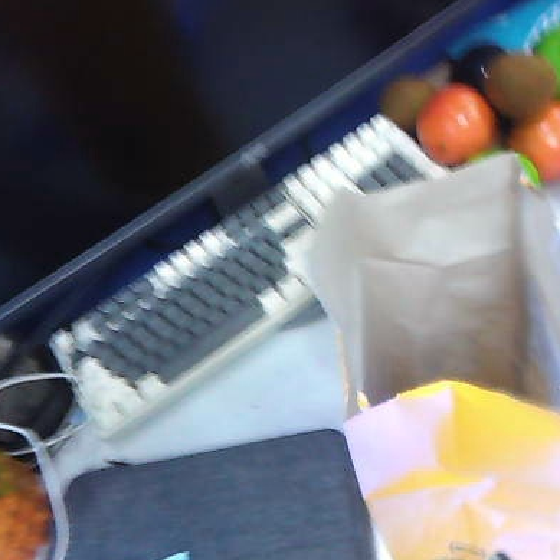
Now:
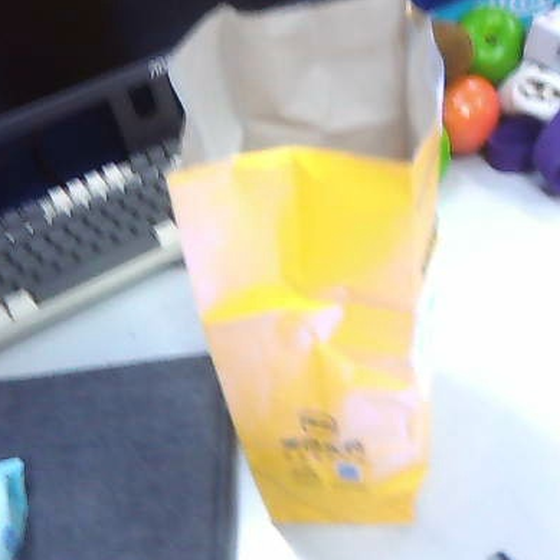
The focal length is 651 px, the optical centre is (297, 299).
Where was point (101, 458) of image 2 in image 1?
[252, 543]
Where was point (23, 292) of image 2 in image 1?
[151, 375]
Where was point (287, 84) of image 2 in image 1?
[403, 235]
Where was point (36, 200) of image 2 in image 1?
[145, 277]
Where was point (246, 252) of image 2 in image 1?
[406, 456]
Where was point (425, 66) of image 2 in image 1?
[549, 242]
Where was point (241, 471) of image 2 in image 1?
[379, 547]
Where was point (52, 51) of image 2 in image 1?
[157, 169]
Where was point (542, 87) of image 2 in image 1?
out of view
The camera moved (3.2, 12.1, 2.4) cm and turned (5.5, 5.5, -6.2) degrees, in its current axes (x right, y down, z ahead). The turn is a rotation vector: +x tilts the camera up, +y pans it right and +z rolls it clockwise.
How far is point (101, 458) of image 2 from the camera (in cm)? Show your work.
Same point in image 1: (252, 543)
Lens distortion: small
With the camera's turn undone = (252, 543) rotated by (-5.5, -5.5, 6.2) degrees = (154, 611)
Disparity in y = 611 - 458 = 153 px
Pixels from centre = 611 - 299 = 312 px
Depth = (focal length * move down - pixels from centre * move ahead) / disparity = (651 * 12.1 - 312 * 2.4) / 153 = (7877.1 - 748.8) / 153 = 7128.3 / 153 = 46.6 cm
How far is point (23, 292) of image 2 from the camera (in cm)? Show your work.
Same point in image 1: (151, 375)
Lens distortion: small
With the camera's turn undone = (151, 375) rotated by (-5.5, -5.5, 6.2) degrees = (70, 422)
Disparity in y = 422 - 292 = 130 px
Pixels from centre = 422 - 299 = 123 px
Depth = (focal length * move down - pixels from centre * move ahead) / disparity = (651 * 12.1 - 123 * 2.4) / 130 = (7877.1 - 295.2) / 130 = 7581.9 / 130 = 58.3 cm
